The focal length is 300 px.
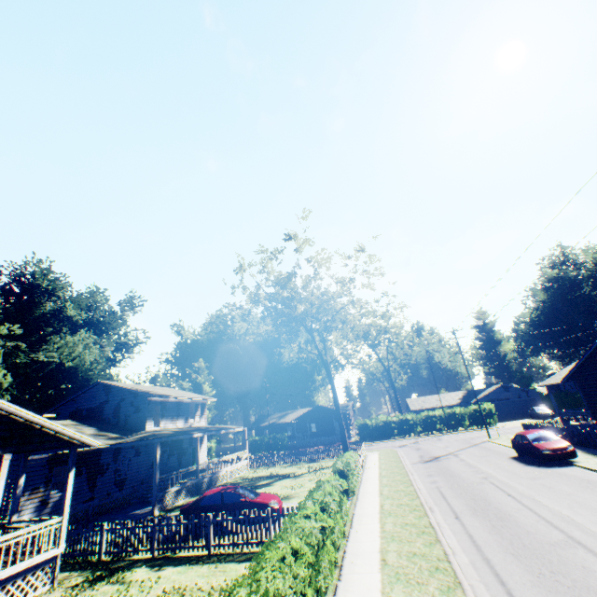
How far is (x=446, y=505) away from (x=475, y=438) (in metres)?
24.0

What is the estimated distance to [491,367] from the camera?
70.0 m

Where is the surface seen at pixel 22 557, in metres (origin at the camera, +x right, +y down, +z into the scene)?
(-10.01, 9.40, 10.84)

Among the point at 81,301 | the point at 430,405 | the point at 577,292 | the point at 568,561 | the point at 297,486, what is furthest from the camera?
the point at 577,292

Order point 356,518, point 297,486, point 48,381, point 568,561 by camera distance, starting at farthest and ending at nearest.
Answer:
point 48,381 > point 297,486 > point 356,518 > point 568,561

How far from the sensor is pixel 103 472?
841 inches

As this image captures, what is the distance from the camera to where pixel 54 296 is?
39.4 m

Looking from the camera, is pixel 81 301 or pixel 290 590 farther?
pixel 81 301

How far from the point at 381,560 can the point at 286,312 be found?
84.7 feet

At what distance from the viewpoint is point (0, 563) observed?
9359 mm

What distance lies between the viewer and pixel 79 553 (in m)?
12.8

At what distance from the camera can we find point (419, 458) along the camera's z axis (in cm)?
2570

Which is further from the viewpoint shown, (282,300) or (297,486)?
(282,300)

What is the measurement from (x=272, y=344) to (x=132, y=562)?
66.7 m

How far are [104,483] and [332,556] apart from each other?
67.2ft

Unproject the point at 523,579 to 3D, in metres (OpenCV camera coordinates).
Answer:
(5.52, 6.89, 7.32)

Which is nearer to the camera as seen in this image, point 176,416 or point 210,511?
point 210,511

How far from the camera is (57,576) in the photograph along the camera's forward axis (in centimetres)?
1071

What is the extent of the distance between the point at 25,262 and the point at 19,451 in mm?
43039

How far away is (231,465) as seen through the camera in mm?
29141

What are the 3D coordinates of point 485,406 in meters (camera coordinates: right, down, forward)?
(27.67, 15.94, 44.16)

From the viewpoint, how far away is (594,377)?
22312mm

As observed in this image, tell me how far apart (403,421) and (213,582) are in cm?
4268
